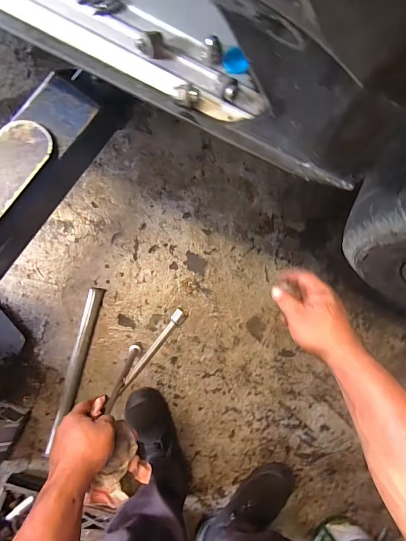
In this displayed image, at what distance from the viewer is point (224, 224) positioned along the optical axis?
95.2cm

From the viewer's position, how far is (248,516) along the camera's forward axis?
2.622 ft

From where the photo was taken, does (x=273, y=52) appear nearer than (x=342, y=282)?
Yes

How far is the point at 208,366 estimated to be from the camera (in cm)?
91.2

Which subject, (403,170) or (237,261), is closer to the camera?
(403,170)

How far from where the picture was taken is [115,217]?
2.973 ft

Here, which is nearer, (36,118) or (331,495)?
(36,118)

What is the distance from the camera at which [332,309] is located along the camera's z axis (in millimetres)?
414

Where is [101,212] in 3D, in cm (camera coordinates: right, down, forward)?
(-26.9, -15.4, 90.2)

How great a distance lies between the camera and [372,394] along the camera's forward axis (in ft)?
1.19

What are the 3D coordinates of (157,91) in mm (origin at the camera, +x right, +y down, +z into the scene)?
(-58, -228, 433)

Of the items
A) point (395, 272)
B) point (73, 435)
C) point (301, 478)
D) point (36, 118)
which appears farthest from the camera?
point (301, 478)

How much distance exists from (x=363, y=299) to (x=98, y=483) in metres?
0.83

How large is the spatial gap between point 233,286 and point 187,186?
305 millimetres

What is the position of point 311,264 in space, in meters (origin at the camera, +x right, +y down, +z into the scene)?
(0.310, -0.016, 0.971)

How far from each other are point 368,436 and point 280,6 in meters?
0.44

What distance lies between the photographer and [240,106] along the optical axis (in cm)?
44.9

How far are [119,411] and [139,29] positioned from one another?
2.620ft

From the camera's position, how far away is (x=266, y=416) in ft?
3.01

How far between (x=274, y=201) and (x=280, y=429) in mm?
631

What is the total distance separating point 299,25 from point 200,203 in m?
0.64

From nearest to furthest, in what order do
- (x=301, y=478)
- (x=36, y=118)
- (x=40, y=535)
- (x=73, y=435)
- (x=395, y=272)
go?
(x=40, y=535), (x=73, y=435), (x=36, y=118), (x=395, y=272), (x=301, y=478)

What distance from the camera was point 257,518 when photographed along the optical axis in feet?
2.69
